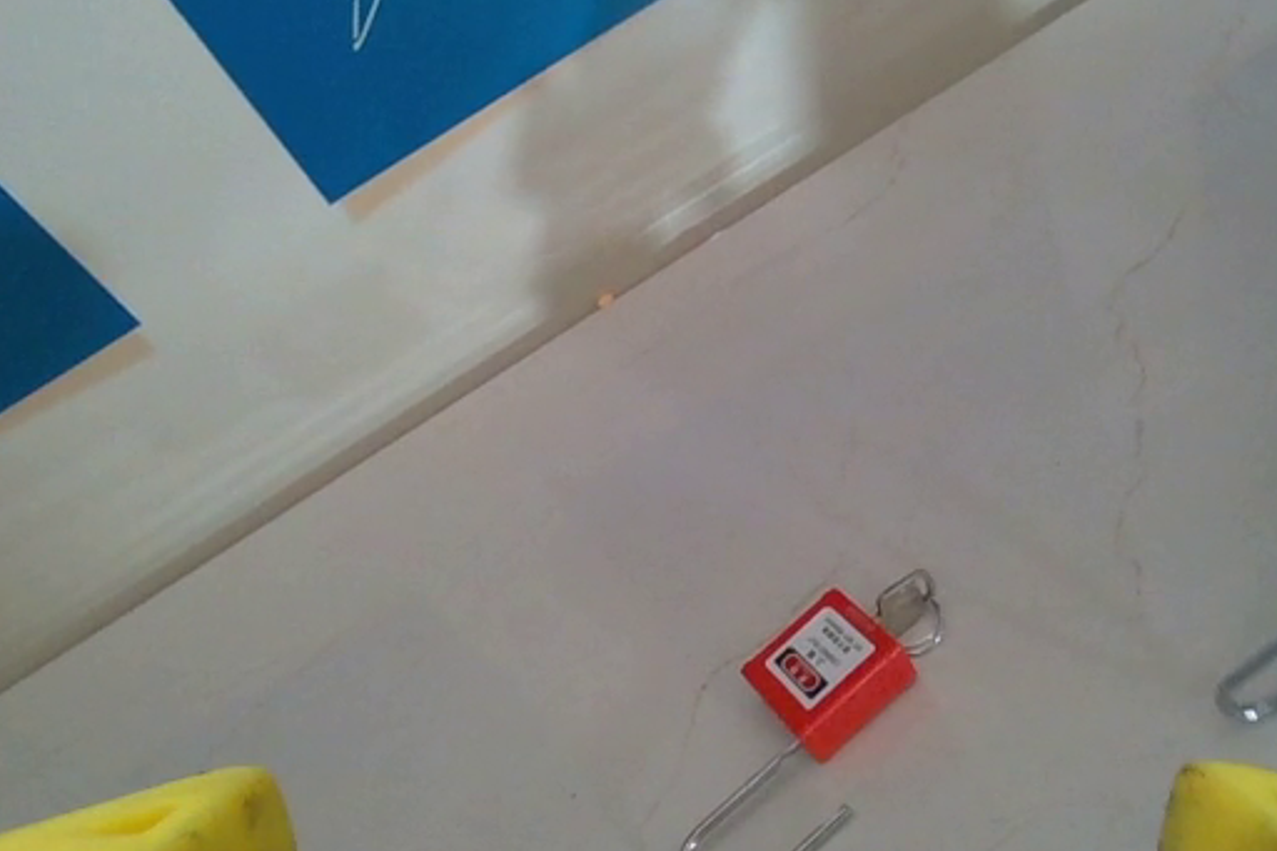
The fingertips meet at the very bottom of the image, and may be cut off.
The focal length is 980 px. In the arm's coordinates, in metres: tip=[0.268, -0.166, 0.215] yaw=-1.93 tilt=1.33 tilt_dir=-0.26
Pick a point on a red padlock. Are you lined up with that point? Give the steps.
Red padlock: at (829, 670)
Going straight down, the gripper lands: below the image
Offset right in the image ≈ -0.036 m
Offset up in the image ≈ 0.150 m
Image right, in the arm's axes = (cos(yaw), sin(yaw)) = (cos(-1.93), sin(-1.93)) = (-0.352, -0.936)
Image up, in the arm's axes = (-sin(yaw), cos(yaw)) = (0.936, -0.352)
Move = offset right * image right + offset up * image up = -0.036 * (-0.352, -0.936) + 0.150 * (0.936, -0.352) = (0.153, -0.019) m
Target = tip + move = (0.268, -0.166) + (0.153, -0.019) = (0.421, -0.185) m
Length of the move = sqrt(0.153^2 + (-0.019)^2) = 0.154 m
Lined up (within 0.02 m)? 0.154 >= 0.02, so no
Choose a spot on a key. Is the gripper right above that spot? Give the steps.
Key: at (906, 600)
Going straight down, the gripper lands: below the image
Offset right in the image ≈ -0.009 m
Offset up in the image ≈ 0.184 m
Image right, in the arm's axes = (cos(yaw), sin(yaw)) = (cos(-1.93), sin(-1.93)) = (-0.352, -0.936)
Image up, in the arm's axes = (-sin(yaw), cos(yaw)) = (0.936, -0.352)
Move = offset right * image right + offset up * image up = -0.009 * (-0.352, -0.936) + 0.184 * (0.936, -0.352) = (0.175, -0.056) m
Target = tip + move = (0.268, -0.166) + (0.175, -0.056) = (0.443, -0.222) m
Length of the move = sqrt(0.175^2 + (-0.056)^2) = 0.184 m
Lined up (within 0.02 m)? 0.184 >= 0.02, so no
